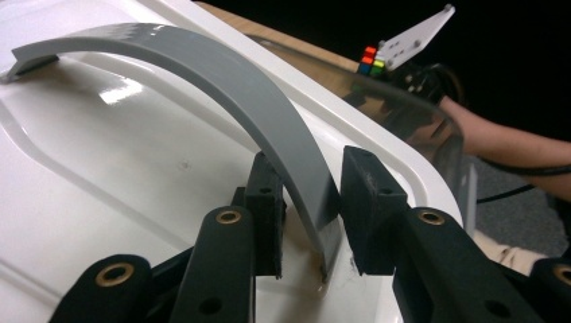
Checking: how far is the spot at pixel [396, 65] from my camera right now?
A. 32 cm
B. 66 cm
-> A. 32 cm
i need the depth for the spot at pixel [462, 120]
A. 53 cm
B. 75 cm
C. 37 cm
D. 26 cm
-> C. 37 cm
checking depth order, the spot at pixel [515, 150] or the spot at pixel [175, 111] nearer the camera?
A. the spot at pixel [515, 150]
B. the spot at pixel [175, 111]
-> B. the spot at pixel [175, 111]
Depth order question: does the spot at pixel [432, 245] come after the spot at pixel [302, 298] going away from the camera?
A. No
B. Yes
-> A. No
